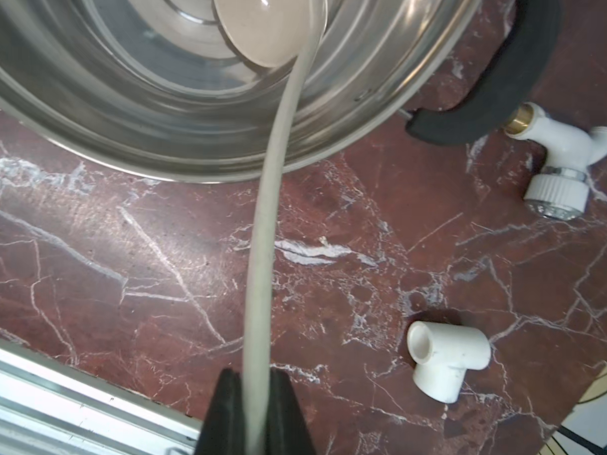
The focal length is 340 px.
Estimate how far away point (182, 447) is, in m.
0.319
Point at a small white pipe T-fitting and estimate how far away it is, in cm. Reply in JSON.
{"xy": [449, 349], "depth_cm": 29.3}
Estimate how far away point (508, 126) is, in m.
0.272
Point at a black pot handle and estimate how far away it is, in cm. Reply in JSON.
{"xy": [499, 92], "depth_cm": 15.1}
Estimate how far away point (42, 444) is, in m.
0.301
